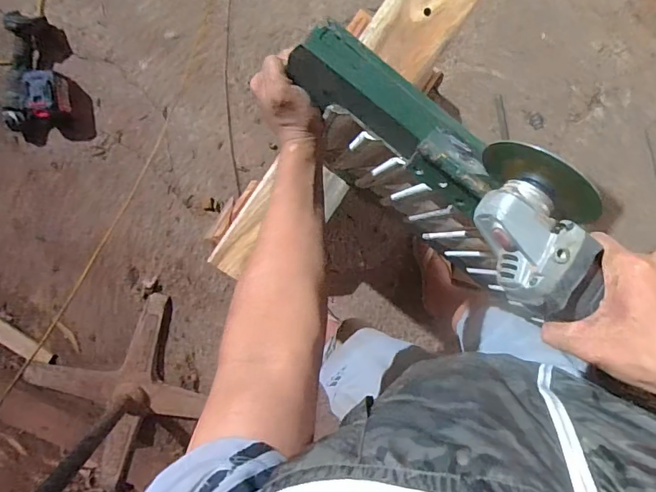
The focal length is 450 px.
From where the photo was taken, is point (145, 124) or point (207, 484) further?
point (145, 124)

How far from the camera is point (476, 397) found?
29.8cm

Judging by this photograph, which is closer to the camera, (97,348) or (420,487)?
(420,487)

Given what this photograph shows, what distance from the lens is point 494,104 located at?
51.58 inches

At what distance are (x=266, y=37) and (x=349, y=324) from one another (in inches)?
31.42

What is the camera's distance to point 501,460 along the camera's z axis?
227mm

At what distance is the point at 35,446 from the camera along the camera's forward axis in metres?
1.29

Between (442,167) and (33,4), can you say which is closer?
(442,167)

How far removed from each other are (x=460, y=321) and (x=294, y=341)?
60.9 cm

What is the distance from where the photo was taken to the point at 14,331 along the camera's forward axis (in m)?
1.26

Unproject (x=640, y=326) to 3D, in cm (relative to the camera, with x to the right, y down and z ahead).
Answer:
(21.7, 5.5, 30.0)

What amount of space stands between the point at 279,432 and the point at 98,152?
1146 millimetres

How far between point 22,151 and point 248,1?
0.71m

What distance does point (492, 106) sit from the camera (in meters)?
1.31

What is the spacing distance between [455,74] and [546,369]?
41.64 inches

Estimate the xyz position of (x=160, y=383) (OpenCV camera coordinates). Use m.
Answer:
(-0.455, 0.373, 1.266)

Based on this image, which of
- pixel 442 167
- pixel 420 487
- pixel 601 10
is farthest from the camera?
pixel 601 10

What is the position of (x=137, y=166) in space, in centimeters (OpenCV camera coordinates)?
(-51.4, -21.8, 123.5)

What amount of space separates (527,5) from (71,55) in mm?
1287

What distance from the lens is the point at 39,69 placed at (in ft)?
3.74

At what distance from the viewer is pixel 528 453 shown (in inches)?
9.49

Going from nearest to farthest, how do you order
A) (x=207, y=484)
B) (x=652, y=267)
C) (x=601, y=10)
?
(x=207, y=484), (x=652, y=267), (x=601, y=10)

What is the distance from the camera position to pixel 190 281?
50.67 inches
